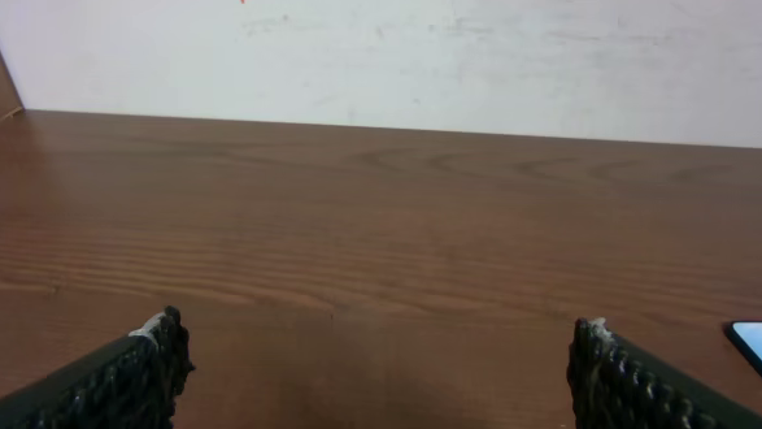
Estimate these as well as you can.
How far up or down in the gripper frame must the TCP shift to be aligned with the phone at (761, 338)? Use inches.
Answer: Move 5.9 inches down.
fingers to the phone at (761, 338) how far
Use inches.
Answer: 13.5 inches in a straight line.
